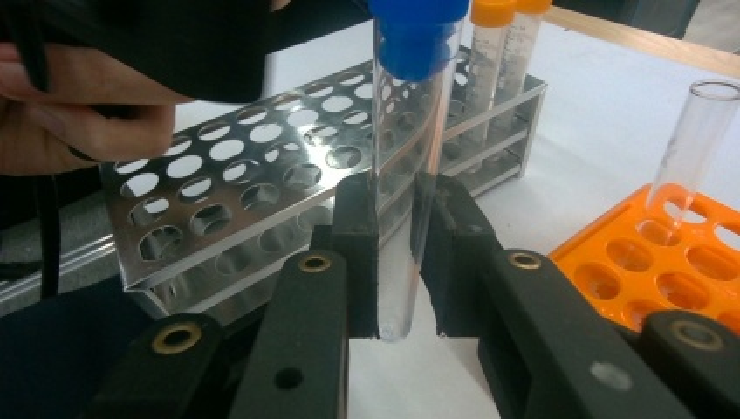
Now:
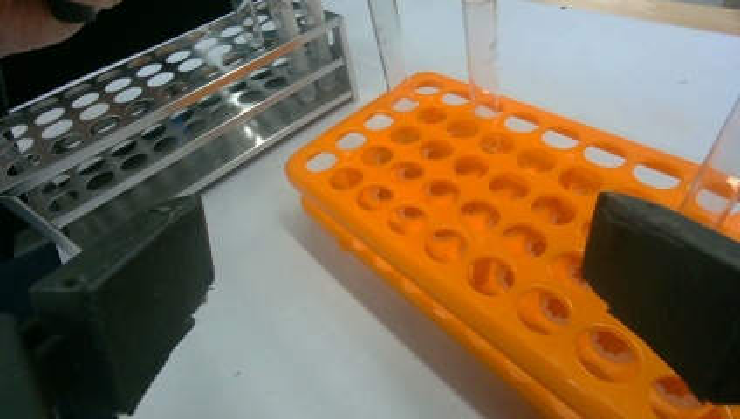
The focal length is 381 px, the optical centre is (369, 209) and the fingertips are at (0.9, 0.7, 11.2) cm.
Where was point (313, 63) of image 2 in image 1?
[491, 131]
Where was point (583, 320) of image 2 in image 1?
out of view
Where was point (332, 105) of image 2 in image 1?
[497, 181]
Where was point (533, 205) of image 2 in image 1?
out of view
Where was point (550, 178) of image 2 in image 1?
out of view
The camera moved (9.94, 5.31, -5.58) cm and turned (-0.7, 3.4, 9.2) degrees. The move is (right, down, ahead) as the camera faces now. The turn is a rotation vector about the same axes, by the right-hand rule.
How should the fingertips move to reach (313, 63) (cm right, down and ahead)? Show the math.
Match in image 1: (491, 131)
Lens distortion: small
With the camera's turn undone = (491, 131) rotated by (0.7, -3.4, -9.2) degrees = (453, 111)
Parallax in x = 453 - 313 = 140 px
Pixels from centre = 453 - 369 = 84 px
Depth = (focal length * move right - pixels from centre * move ahead) / parallax = (381 * 9.94 - 84 * (-5.58)) / 140 = (3787.14 - (-468.72)) / 140 = 4255.86 / 140 = 30.4 cm
Right of the camera = (x - centre x) * depth / focal length = (313 - 369) * 30.4 / 381 = -4.5 cm
Down from the camera = (y - centre y) * depth / focal length = (63 - 209) * 30.4 / 381 = -11.6 cm
From the fingertips = (right, down, depth) - fingertips = (-4.5, -11.6, 30.4) - (0.9, 0.7, 11.2) = (-5.4, -12.3, 19.2) cm
Would closing now pinch that exact spot? no
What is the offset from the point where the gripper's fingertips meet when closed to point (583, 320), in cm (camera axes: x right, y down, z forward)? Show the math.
Match in image 1: out of view, so can't triangulate
Estimated depth ≈ 13.0 cm
Right of the camera = (x - centre x) * depth / focal length = (583 - 369) * 13.0 / 381 = 7.3 cm
Down from the camera = (y - centre y) * depth / focal length = (320 - 209) * 13.0 / 381 = 3.8 cm
From the fingertips = (right, down, depth) - fingertips = (7.3, 3.8, 13.0) - (0.9, 0.7, 11.2) = (6.4, 3.1, 1.8) cm
Would closing now pinch that exact spot? no
